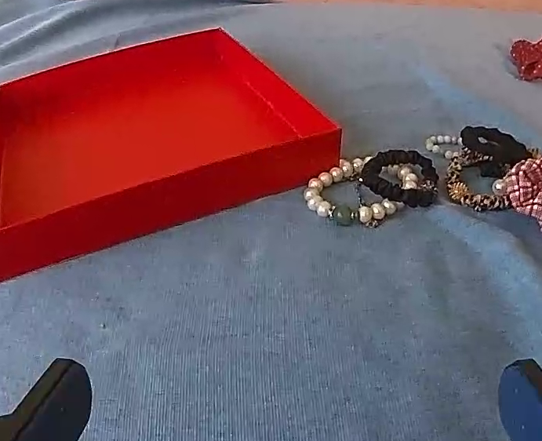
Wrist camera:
Relative to the camera, pixel (x=24, y=201) is deeper than the blue cloth near (x=269, y=406) by 116 mm.
The z-distance from the camera to pixel (x=11, y=362) is 216 mm.
Pixel (x=205, y=270) is at a depth of 262 mm.
The range from the camera to pixel (x=66, y=216) is 254 mm.
From the lens, pixel (x=31, y=85) is about 411 mm away.
Looking through the camera, pixel (x=61, y=165) is about 344 mm away.
